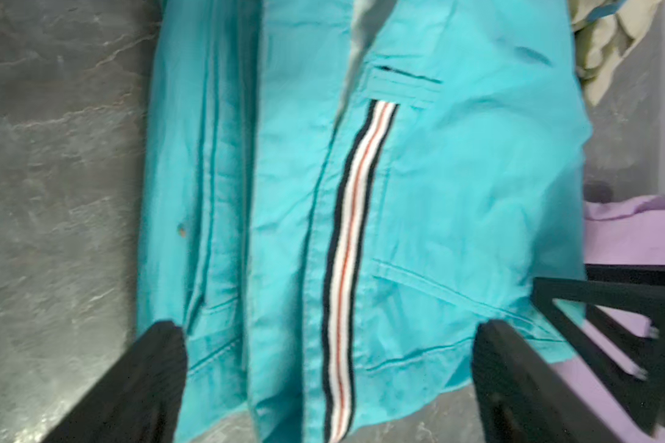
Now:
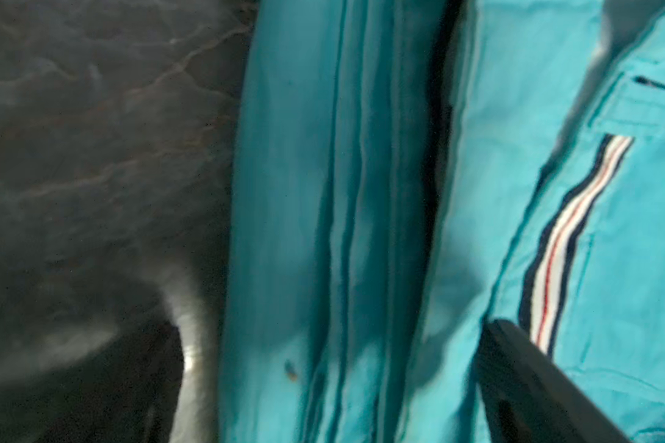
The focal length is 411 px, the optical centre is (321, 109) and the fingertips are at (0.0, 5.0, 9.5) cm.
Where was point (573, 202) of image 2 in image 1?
[363, 142]
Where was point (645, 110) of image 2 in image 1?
[393, 86]
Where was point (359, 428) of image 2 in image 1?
[226, 275]
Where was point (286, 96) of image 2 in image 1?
[175, 73]
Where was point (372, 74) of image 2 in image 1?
[225, 60]
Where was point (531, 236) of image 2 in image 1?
[335, 161]
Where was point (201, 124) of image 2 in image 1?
[123, 92]
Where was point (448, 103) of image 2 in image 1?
[257, 71]
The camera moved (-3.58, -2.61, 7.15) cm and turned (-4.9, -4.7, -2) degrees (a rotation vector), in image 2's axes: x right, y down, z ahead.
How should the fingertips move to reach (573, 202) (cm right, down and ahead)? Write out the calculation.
Match in image 1: (363, 142)
Lens distortion: small
Corrected for the turn = (363, 142) rotated by (4.9, 4.7, 2) degrees = (397, 109)
Disparity in x = 397 - 573 = -176 px
Pixels from centre = 397 - 321 = 76 px
Depth = (focal length * move right - pixels from centre * move ahead) / disparity = (411 * (-3.58) - 76 * 7.15) / (-176) = (-1471.38 - 543.4) / (-176) = -2014.78 / (-176) = 11.4 cm
Right of the camera ≈ 7.0 cm
Down from the camera ≈ 2.4 cm
Offset = (right, down, depth) - fingertips = (7.0, 2.4, 11.4) - (0.0, 5.0, 9.5) = (7.0, -2.6, 1.9) cm
Is that point where the fingertips would close? no
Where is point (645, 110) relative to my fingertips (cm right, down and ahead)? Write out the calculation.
Match in image 1: (393, 86)
Lens distortion: small
Corrected for the turn = (393, 86) rotated by (4.9, 4.7, 2) degrees = (431, 53)
Disparity in x = 431 - 645 = -214 px
Pixels from centre = 431 - 321 = 110 px
Depth = (focal length * move right - pixels from centre * move ahead) / disparity = (411 * (-3.58) - 110 * 7.15) / (-214) = (-1471.38 - 786.5) / (-214) = -2257.88 / (-214) = 10.6 cm
Right of the camera = (x - centre x) * depth / focal length = (645 - 321) * 10.6 / 411 = 8.4 cm
Down from the camera = (y - centre y) * depth / focal length = (110 - 109) * 10.6 / 411 = 0.0 cm
Offset = (right, down, depth) - fingertips = (8.4, 0.0, 10.6) - (0.0, 5.0, 9.5) = (8.4, -5.0, 1.1) cm
Is that point where the fingertips would close? no
